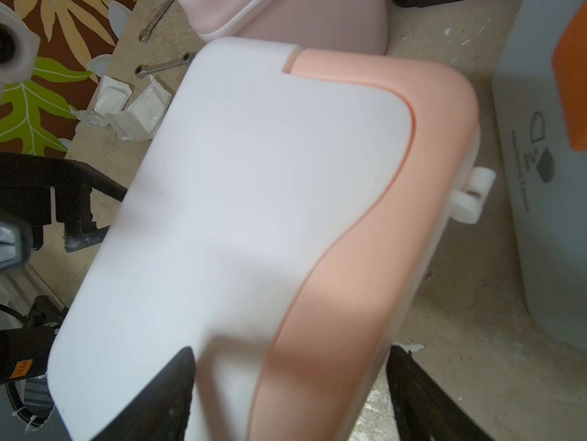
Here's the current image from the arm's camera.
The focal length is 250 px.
Q: What is the distance between the camera and point (248, 196) (cm)?
A: 10.6
Q: Can you tell how far point (365, 34) is from the camera (cm)?
A: 23.2
Q: I'd like to know which is nearer the camera: point (500, 28) or point (37, 147).
A: point (500, 28)
Q: Let me know the depth of point (131, 147). I need it in cm.
A: 42.0
